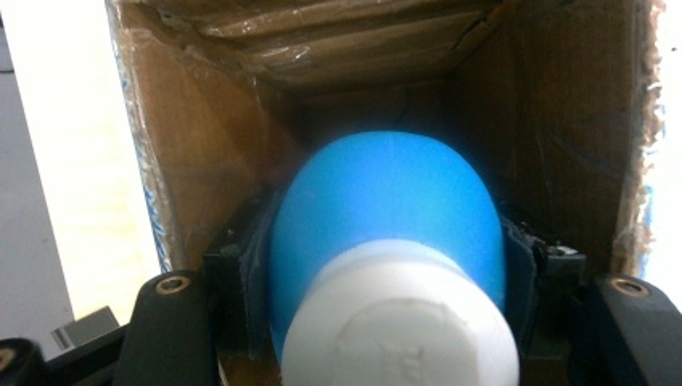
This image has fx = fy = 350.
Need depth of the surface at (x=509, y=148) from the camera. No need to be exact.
0.13 meters
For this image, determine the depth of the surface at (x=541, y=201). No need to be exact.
0.09 meters
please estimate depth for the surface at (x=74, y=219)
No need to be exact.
0.28 meters
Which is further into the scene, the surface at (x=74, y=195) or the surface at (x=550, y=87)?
the surface at (x=74, y=195)
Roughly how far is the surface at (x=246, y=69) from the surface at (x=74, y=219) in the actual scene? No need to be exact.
0.24 meters
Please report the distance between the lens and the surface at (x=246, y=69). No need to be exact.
0.13 meters
